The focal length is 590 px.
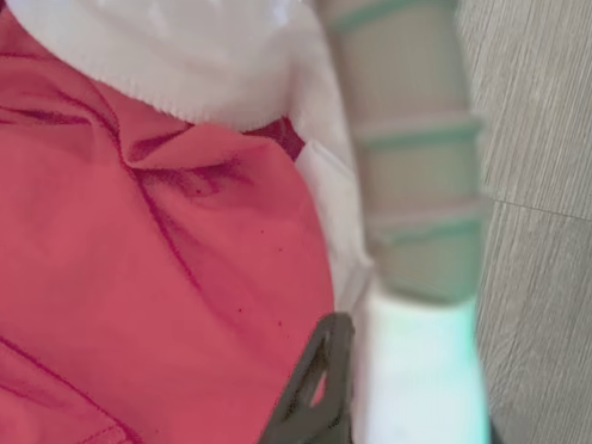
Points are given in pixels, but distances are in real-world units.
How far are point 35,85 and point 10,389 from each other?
85mm

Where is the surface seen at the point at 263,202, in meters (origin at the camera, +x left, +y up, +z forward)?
(0.009, 0.005, 0.173)

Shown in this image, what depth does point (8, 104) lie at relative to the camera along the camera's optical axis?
0.178 m

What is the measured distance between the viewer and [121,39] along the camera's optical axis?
16.4 cm

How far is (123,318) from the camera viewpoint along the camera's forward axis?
170 millimetres

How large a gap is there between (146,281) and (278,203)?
0.042 metres

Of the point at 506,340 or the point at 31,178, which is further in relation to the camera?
the point at 506,340

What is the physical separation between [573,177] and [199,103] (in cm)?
30.9

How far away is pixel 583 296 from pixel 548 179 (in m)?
0.086

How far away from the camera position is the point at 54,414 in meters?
0.172

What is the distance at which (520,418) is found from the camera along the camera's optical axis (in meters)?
0.413

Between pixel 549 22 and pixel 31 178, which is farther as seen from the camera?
pixel 549 22

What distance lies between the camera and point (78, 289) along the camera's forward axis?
16.9 centimetres

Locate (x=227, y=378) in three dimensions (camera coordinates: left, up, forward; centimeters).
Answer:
(1.9, -4.4, 17.0)

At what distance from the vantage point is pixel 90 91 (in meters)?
0.175

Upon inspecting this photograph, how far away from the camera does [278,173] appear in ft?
0.561

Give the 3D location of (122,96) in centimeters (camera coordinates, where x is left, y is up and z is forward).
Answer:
(4.7, 3.5, 17.2)

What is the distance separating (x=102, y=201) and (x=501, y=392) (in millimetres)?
338

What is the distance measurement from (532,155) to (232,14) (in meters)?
0.293

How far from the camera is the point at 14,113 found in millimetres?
179

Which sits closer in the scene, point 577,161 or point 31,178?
point 31,178
